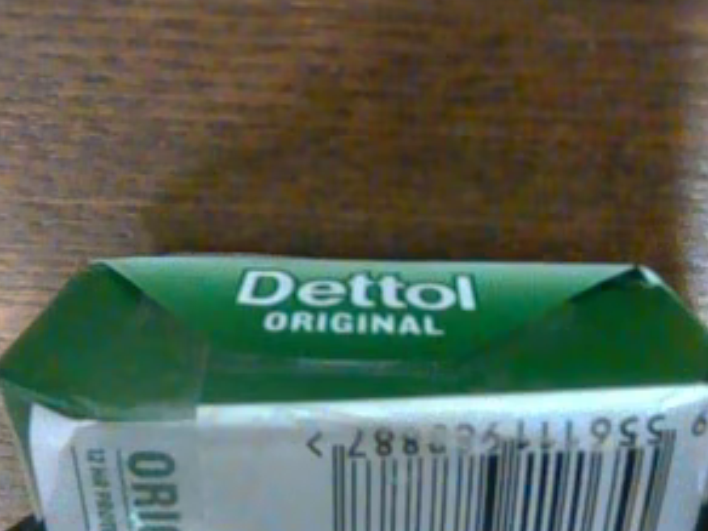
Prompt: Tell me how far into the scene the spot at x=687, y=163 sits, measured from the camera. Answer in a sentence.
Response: It's roughly 7.5cm from the lens.

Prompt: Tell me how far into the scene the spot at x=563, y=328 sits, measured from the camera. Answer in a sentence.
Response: It's roughly 6.3cm from the lens.

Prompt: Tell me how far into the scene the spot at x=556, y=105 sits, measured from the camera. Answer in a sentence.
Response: It's roughly 7.3cm from the lens.

